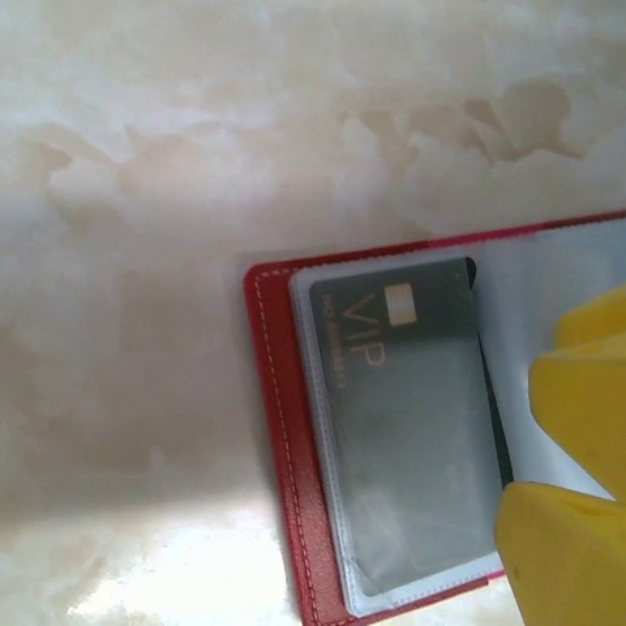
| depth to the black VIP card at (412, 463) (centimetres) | 14 |
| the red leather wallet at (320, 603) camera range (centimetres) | 14 |
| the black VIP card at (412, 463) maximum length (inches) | 3 |
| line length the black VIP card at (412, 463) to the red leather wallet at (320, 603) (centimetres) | 5 |
